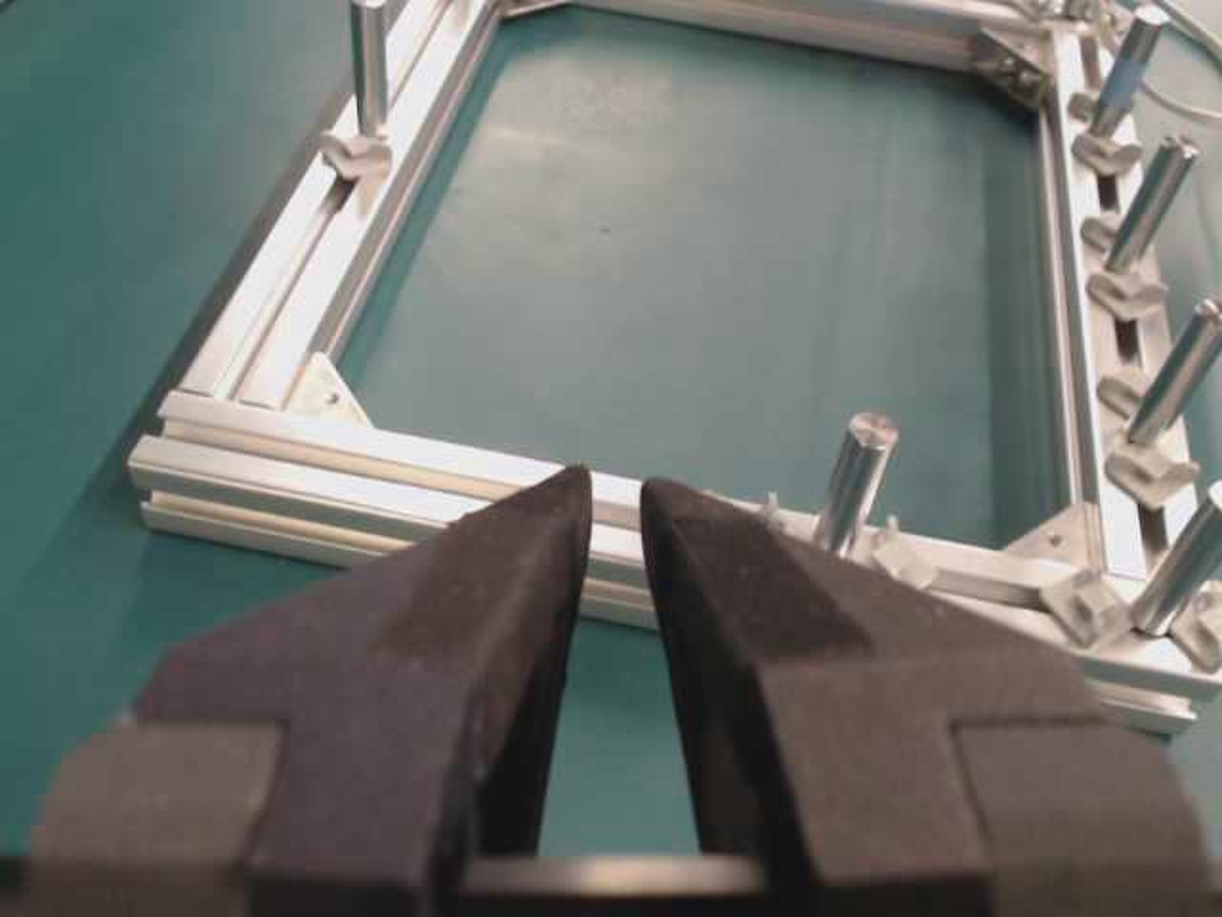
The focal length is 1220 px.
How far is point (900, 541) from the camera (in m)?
0.349
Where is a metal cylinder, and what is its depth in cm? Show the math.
Pixel: (871, 438)
Edge pixels: (833, 475), (877, 491)
Size in the image = √((877 - 833)² + (491 - 475)²) = 47 px
Physical size ≈ 1.2 cm
Depth = focal length · physical size / size in the image = 1220 · 1.2 / 47 = 31.1 cm
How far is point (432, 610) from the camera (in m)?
0.092
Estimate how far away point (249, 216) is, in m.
0.455
